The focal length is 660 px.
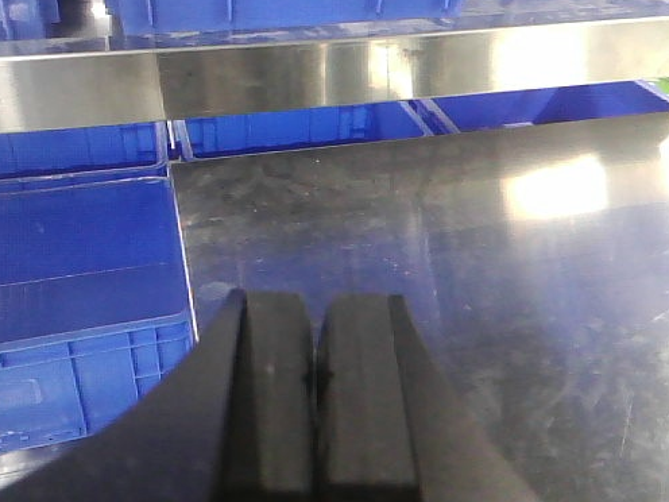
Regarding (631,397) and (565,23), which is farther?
(565,23)

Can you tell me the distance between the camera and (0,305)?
996 millimetres

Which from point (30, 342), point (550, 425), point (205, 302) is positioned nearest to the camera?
point (550, 425)

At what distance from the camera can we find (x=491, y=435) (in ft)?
1.180

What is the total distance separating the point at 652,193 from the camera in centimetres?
55.4

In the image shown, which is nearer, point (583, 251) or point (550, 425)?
point (550, 425)

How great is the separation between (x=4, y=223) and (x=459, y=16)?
2.399 ft

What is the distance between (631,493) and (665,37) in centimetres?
43.8

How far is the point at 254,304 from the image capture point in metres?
0.115

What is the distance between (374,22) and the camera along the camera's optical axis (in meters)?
0.553

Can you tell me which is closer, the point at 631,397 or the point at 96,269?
the point at 631,397

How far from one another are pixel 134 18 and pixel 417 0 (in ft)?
0.797

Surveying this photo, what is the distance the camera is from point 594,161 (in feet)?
1.942

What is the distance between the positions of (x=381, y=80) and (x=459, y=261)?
0.162 metres

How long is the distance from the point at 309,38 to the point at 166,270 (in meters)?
0.665

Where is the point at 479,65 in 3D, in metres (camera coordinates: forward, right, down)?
(0.557, 0.121, -0.156)

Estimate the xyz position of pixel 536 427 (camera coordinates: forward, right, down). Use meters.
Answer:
(0.365, 0.104, 0.091)

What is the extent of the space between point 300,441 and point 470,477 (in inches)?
0.89

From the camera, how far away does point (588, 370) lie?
0.399 metres

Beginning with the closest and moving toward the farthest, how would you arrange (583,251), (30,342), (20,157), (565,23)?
(583,251) → (565,23) → (30,342) → (20,157)

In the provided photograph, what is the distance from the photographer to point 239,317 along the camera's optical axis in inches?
4.28

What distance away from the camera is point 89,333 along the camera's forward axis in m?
0.740

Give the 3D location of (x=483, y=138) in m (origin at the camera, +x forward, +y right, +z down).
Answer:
(0.616, 0.137, -0.104)
